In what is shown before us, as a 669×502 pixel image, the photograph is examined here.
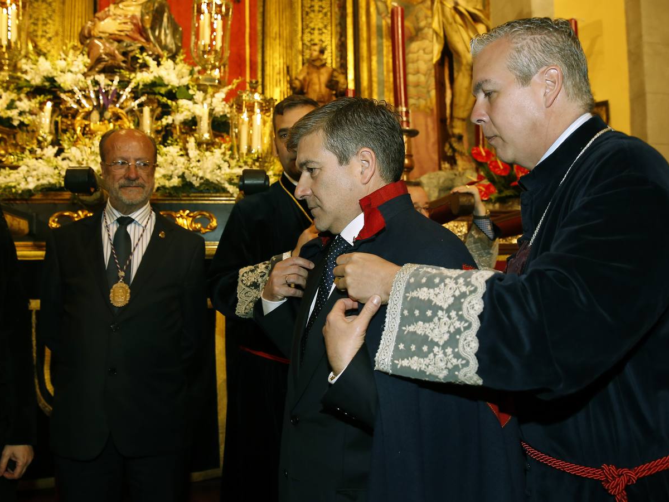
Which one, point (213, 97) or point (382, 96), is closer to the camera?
point (213, 97)

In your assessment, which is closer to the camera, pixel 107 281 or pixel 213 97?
pixel 107 281

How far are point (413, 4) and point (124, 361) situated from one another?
6.45 metres

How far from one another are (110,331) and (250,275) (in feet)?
2.19

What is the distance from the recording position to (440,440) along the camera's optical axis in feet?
4.75

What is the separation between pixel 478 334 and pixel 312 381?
21.2 inches

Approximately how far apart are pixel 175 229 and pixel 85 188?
0.66m

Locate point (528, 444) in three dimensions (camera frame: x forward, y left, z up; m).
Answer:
(1.55, -0.43, -0.43)

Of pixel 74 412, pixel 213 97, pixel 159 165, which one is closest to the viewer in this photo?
pixel 74 412

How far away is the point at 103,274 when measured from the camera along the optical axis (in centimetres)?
281

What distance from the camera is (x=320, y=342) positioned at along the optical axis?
1.65 metres

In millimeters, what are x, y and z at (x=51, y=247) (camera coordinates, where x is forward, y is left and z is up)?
(2899, 1203, 15)

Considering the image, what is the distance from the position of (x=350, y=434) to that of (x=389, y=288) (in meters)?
0.41

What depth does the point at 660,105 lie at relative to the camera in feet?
19.8

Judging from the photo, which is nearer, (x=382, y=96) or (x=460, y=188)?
(x=460, y=188)

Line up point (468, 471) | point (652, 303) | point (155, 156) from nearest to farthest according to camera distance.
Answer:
point (652, 303)
point (468, 471)
point (155, 156)

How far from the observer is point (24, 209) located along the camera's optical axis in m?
4.00

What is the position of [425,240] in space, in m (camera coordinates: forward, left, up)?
(1.60, -0.21, 0.02)

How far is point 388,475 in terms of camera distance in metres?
1.40

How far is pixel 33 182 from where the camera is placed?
13.2ft

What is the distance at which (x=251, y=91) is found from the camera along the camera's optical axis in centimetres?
506

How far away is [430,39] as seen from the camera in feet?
25.9

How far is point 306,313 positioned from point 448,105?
6728mm
